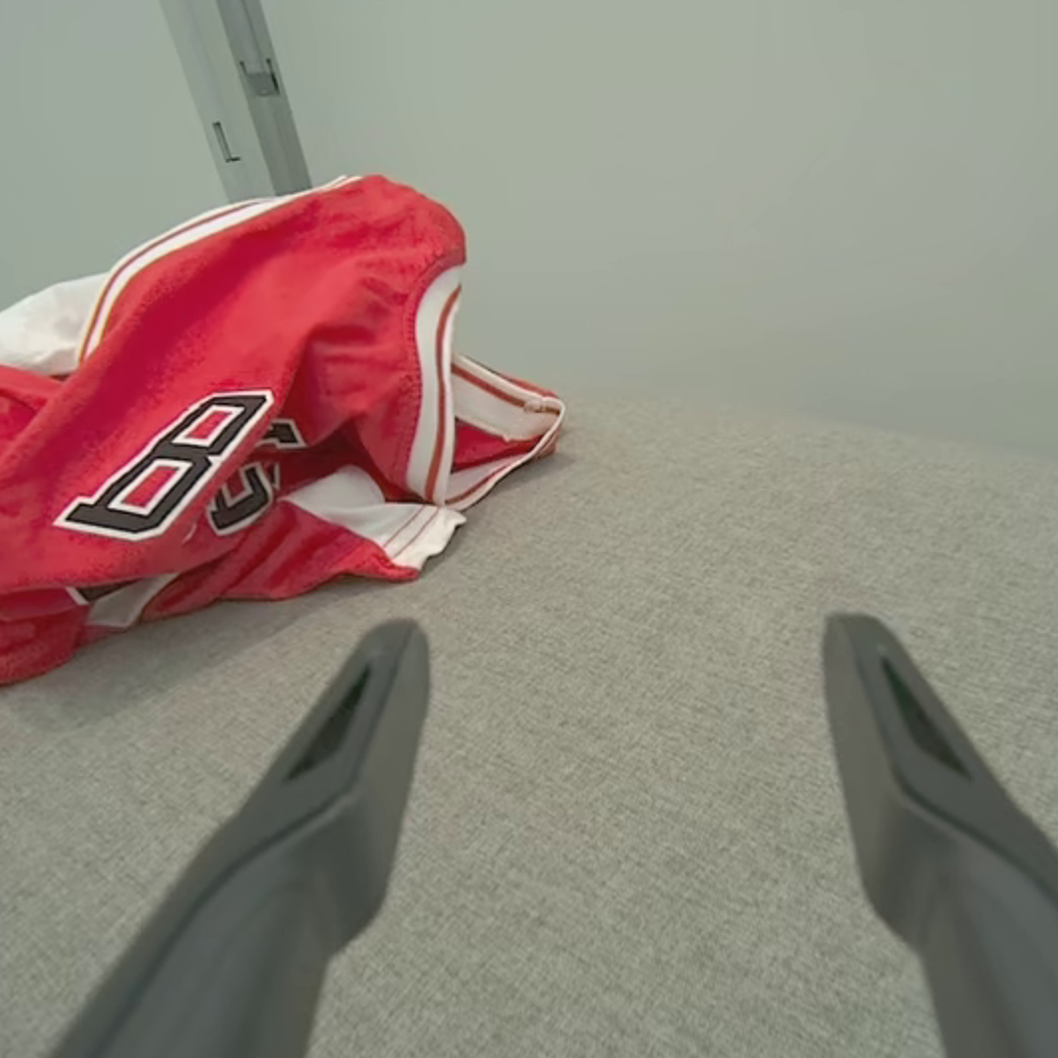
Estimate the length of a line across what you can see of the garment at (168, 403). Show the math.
True size ~ 12.4 cm
Edge pixels: (130, 254), (218, 596)
Size in pixels = sqrt((218 - 130)**2 + (596 - 254)**2) = 353 px
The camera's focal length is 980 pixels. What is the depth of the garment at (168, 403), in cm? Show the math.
Distance from the camera = focal length * true size / size in pixels = 980 * 12.4 / 353 = 34.4 cm
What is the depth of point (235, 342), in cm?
33.4
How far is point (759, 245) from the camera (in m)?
0.730
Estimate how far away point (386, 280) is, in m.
0.362
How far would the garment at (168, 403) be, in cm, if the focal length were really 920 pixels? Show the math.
Distance from the camera = focal length * true size / size in pixels = 920 * 12.4 / 353 = 32.3 cm
